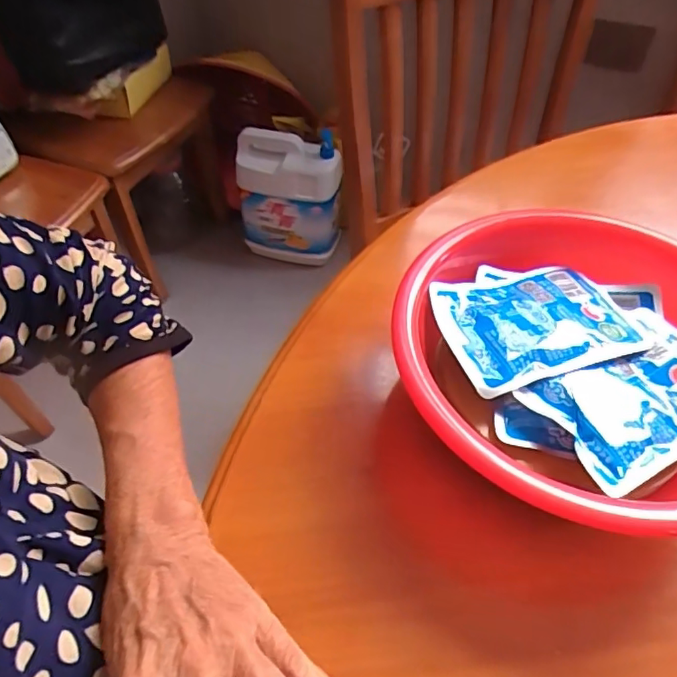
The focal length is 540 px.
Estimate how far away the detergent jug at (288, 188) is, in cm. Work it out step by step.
Edge pixels: (288, 132), (288, 262)
Real span ~ 34.6 cm
Span in pixels = 262 - 132 = 130 px
Depth = focal length * real span / span in pixels = 540 * 34.6 / 130 = 143.7 cm
